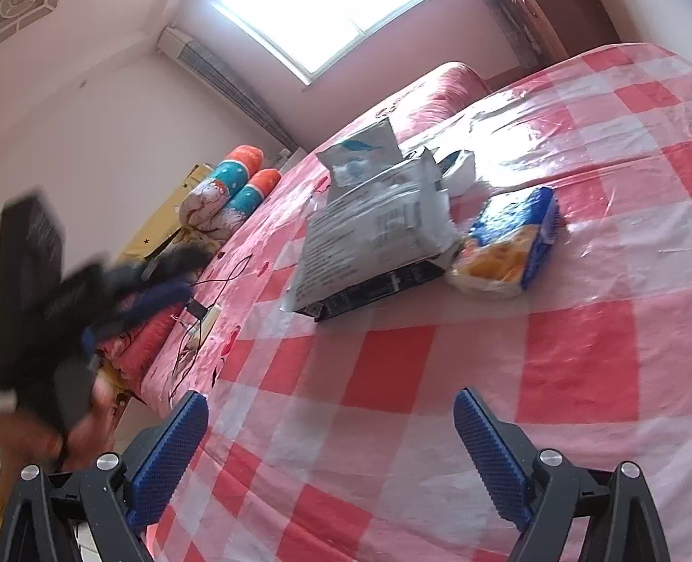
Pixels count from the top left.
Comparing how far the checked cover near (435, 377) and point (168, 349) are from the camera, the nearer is the checked cover near (435, 377).
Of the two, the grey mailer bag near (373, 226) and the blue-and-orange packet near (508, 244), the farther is the grey mailer bag.
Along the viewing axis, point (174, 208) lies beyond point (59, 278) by 206.5cm.
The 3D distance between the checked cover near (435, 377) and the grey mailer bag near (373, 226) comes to 10.2cm.
